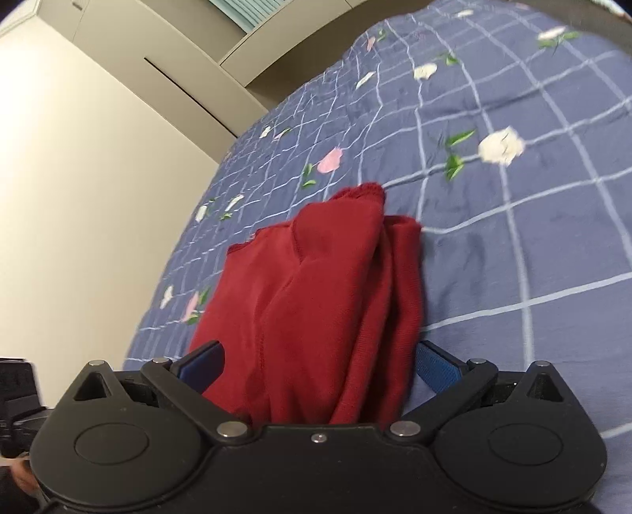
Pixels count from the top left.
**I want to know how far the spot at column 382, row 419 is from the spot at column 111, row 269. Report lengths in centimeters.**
148.2 centimeters.

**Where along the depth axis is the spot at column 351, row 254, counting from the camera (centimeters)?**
14.4 centimeters.

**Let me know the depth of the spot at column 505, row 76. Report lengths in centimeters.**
21.5 centimeters.

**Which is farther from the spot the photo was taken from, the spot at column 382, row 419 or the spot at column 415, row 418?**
The spot at column 382, row 419.

